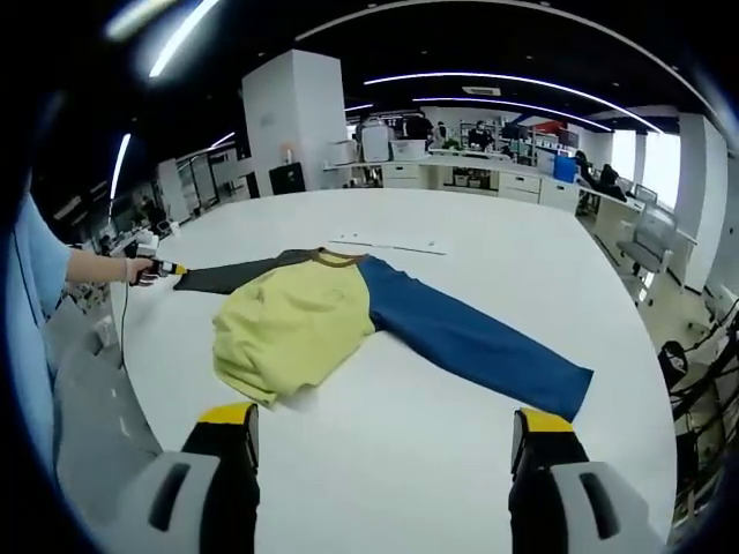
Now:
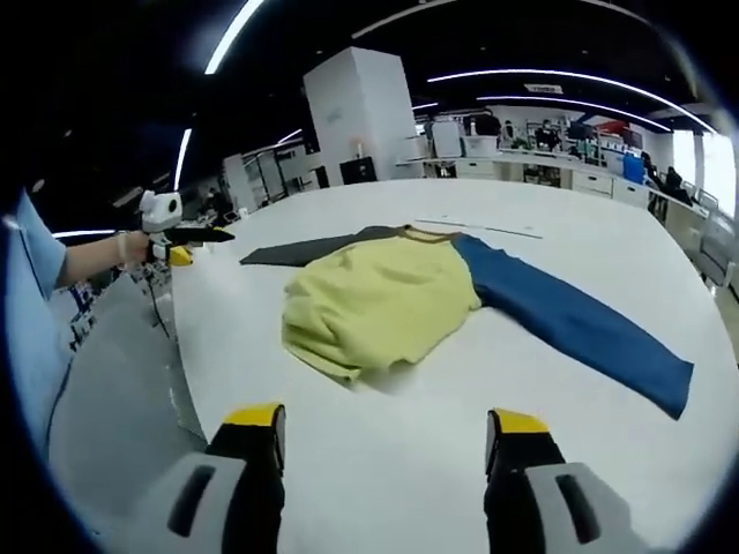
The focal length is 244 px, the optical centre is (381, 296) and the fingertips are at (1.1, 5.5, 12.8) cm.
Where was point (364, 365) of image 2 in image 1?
[277, 390]
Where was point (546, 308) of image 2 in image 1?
[435, 330]
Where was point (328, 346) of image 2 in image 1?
[249, 374]
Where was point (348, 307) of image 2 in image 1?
[263, 338]
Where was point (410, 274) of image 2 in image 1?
[315, 303]
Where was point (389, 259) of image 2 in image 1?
[299, 288]
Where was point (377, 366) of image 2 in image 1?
[286, 391]
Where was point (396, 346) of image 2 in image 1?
[301, 373]
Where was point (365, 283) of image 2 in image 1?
[277, 315]
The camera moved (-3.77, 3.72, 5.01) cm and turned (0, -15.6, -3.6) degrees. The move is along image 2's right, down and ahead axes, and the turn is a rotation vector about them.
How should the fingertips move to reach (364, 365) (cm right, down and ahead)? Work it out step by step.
Same point in image 1: (277, 390)
Lens distortion: too large to triangulate
Depth ≈ 21.2 cm
Right of the camera ≈ -1.6 cm
Down from the camera ≈ 6.2 cm
From the fingertips = (right, down, depth) - fingertips = (-1.6, 6.2, 21.2) - (1.1, 5.5, 12.8) = (-2.7, 0.7, 8.4) cm
Is that point where the fingertips would close? no
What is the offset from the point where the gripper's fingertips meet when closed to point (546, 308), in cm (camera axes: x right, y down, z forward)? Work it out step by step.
Same point in image 1: (435, 330)
Lens distortion: too large to triangulate
Depth ≈ 22.5 cm
Right of the camera ≈ 18.2 cm
Down from the camera ≈ 1.4 cm
From the fingertips = (right, down, depth) - fingertips = (18.2, 1.4, 22.5) - (1.1, 5.5, 12.8) = (17.1, -4.1, 9.7) cm
Is that point where the fingertips would close? no
